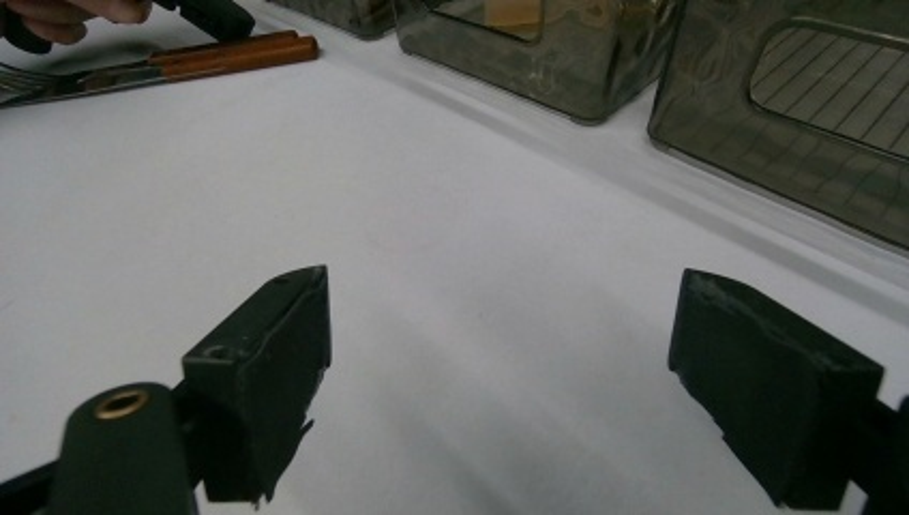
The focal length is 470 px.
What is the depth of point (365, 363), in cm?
15.1
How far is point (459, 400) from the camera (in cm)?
14.0
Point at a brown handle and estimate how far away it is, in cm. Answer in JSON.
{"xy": [234, 59], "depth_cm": 29.7}
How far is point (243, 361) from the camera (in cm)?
6.2
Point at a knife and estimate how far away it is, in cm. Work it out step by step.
Position in the image: (279, 48)
Endpoints: (47, 86), (316, 42)
Size in the image = sqrt((316 - 47)^2 + (86 - 42)^2) = 273 px
Actual size ≈ 18.3 cm
Depth = focal length * actual size / size in the image = 470 * 18.3 / 273 = 31.5 cm
